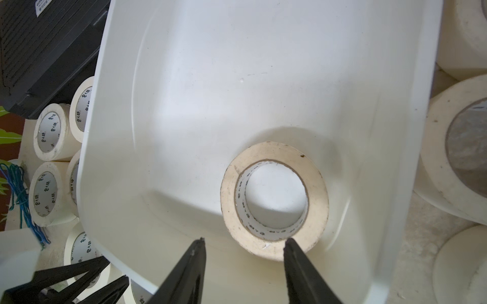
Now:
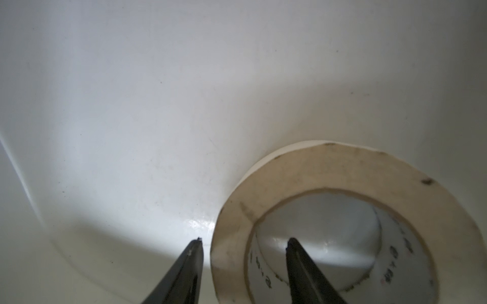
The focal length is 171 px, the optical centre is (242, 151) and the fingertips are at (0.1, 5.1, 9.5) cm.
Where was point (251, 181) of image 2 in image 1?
[239, 156]
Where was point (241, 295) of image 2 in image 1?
[232, 208]
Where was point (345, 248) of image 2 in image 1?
[289, 202]
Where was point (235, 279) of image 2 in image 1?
[230, 201]
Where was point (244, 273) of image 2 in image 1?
[234, 197]
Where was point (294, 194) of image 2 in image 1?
[255, 161]
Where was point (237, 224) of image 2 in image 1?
[232, 175]
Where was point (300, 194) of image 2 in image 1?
[257, 161]
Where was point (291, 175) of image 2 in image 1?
[254, 154]
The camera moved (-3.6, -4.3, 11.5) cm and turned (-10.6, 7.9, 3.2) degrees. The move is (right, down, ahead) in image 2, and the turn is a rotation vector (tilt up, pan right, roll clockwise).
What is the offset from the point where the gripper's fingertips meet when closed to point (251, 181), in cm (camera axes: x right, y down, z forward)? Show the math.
In image 1: (239, 156)
Lens distortion: small
Corrected for the turn = (239, 156) rotated by (10.6, -7.9, -3.2) degrees = (214, 125)
Parallax in y = 125 - 181 = -56 px
Pixels from centre = 125 - 151 = -26 px
Depth = (focal length * move down - pixels from centre * move ahead) / parallax = (171 * (-4.3) - (-26) * 11.5) / (-56) = (-735.3 - (-299)) / (-56) = -436.3 / (-56) = 7.8 cm
Right of the camera = (x - centre x) * depth / focal length = (251 - 242) * 7.8 / 171 = 0.4 cm
Down from the camera = (y - centre y) * depth / focal length = (181 - 151) * 7.8 / 171 = 1.4 cm
From the fingertips = (right, down, depth) - fingertips = (0.4, 1.4, 7.8) - (0.1, 5.1, 9.5) = (0.3, -3.7, -1.7) cm
Between the fingers? no
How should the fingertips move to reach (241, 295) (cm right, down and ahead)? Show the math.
In image 1: (232, 208)
Lens distortion: small
Corrected for the turn = (232, 208) rotated by (10.6, -7.9, -3.2) degrees = (211, 176)
Parallax in y = 176 - 295 = -119 px
Pixels from centre = 176 - 151 = 25 px
Depth = (focal length * move down - pixels from centre * move ahead) / parallax = (171 * (-4.3) - 25 * 11.5) / (-119) = (-735.3 - 287.5) / (-119) = -1022.8 / (-119) = 8.6 cm
Right of the camera ~ 0.0 cm
Down from the camera ~ 6.7 cm
From the fingertips = (right, down, depth) - fingertips = (0.0, 6.7, 8.6) - (0.1, 5.1, 9.5) = (-0.1, 1.6, -0.9) cm
Between the fingers? maybe
